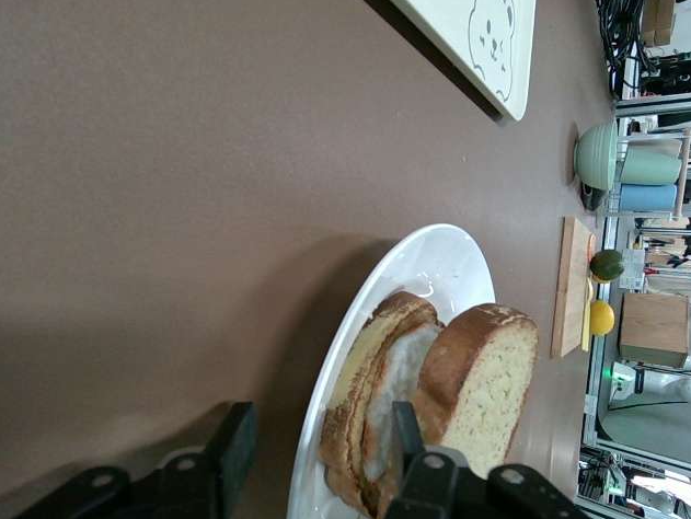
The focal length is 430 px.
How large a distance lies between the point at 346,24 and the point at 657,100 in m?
1.35

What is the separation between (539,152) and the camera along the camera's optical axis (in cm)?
52.2

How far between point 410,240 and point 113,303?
120 mm

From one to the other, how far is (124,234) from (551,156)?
59.4cm

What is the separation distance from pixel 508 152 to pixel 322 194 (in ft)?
0.97

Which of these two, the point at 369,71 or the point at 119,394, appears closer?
the point at 119,394

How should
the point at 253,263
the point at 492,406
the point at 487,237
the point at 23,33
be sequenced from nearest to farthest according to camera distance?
the point at 23,33
the point at 253,263
the point at 492,406
the point at 487,237

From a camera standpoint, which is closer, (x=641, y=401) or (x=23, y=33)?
(x=23, y=33)

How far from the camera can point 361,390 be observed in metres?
0.18

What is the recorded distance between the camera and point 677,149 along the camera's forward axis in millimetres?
939

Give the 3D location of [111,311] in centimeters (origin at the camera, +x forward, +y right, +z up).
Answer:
(11.9, -6.6, -1.5)

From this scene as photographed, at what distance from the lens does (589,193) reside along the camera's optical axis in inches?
32.59

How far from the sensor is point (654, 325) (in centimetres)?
248.8

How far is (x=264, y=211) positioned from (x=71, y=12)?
0.266ft

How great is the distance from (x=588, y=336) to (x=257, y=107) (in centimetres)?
110.2

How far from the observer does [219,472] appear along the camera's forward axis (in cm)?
12.0

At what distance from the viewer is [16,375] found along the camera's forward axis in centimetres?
10.2

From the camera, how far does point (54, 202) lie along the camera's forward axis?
0.349 feet

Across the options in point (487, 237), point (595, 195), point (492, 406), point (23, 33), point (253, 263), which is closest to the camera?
point (23, 33)

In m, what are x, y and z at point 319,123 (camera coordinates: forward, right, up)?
(0.186, -0.012, 0.060)

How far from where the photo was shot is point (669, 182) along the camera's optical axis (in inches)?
36.98

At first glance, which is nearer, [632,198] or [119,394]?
[119,394]

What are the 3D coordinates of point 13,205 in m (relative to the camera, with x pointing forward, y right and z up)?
(0.100, -0.078, 0.013)
